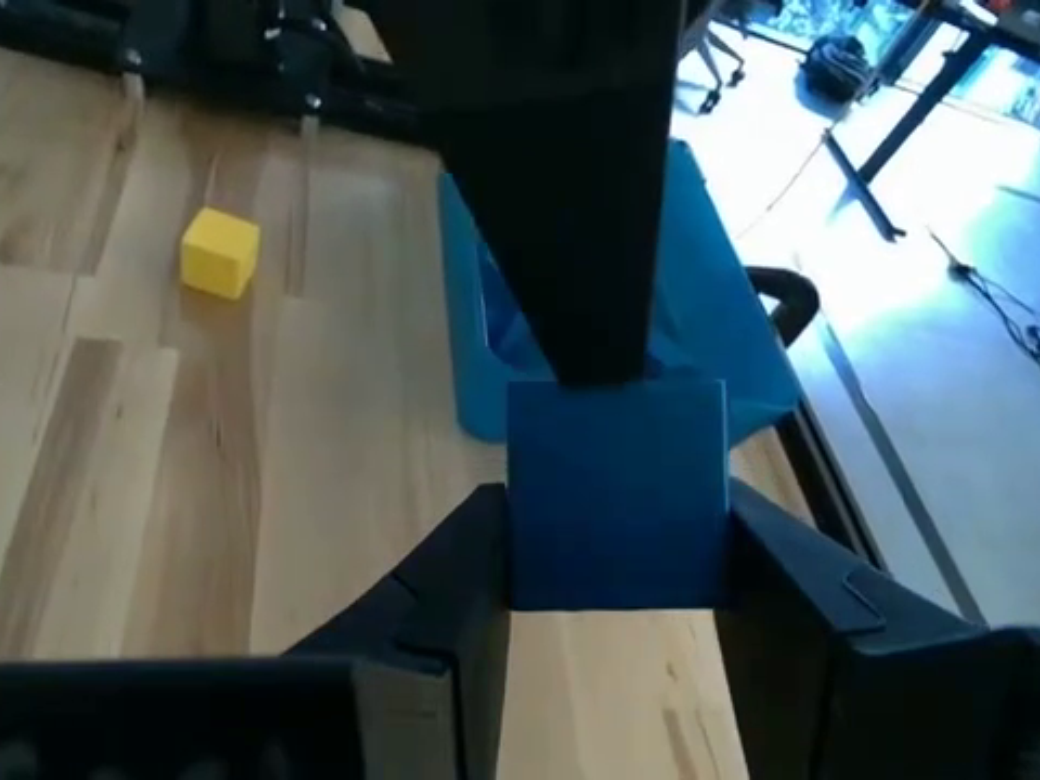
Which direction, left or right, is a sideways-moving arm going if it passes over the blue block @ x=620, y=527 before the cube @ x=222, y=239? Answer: left
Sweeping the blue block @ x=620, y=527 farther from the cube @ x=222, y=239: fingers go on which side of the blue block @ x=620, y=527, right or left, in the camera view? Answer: left
